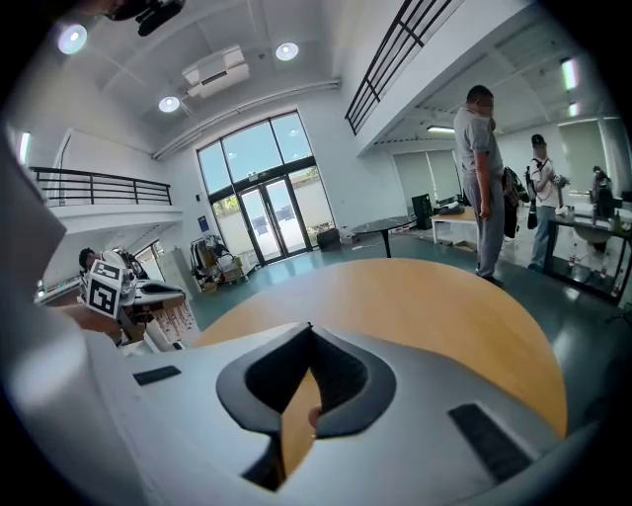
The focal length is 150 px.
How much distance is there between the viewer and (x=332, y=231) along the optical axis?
3.60 m

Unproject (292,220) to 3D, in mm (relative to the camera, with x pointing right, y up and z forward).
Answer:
(-586, 909, 3893)

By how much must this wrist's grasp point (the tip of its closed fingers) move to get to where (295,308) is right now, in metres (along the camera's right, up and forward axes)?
(-0.054, -0.119, 0.352)

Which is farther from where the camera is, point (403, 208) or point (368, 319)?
point (403, 208)

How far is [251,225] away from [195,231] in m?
1.62

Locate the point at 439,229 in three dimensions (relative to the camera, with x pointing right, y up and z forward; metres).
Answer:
(2.946, 0.595, 2.891)

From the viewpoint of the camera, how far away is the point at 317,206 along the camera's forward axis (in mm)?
3807

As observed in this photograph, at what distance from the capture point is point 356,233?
1.51 metres

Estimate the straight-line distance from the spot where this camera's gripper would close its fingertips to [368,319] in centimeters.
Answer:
26.4

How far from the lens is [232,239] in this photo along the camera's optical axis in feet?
12.62

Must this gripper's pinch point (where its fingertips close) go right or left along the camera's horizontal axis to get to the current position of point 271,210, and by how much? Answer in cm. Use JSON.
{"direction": "left", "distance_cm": 115.1}

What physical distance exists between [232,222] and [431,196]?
229.70 inches

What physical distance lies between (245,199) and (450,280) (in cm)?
430.3

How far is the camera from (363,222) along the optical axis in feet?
12.24

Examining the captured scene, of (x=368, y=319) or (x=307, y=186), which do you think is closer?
(x=368, y=319)

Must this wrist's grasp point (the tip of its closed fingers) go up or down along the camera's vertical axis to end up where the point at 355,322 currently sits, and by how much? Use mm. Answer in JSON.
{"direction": "down", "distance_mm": 104}

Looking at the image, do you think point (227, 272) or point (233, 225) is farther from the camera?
point (233, 225)

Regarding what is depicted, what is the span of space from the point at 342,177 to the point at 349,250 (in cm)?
186.0

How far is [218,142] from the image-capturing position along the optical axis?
314.3 centimetres

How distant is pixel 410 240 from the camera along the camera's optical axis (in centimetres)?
280.6

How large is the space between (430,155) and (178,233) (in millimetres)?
7809

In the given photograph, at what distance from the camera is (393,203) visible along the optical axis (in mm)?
3640

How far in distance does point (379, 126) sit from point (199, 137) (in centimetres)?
448.7

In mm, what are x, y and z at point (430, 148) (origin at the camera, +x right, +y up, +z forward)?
(3480, 3212, 3272)

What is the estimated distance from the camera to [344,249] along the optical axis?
10.951 feet
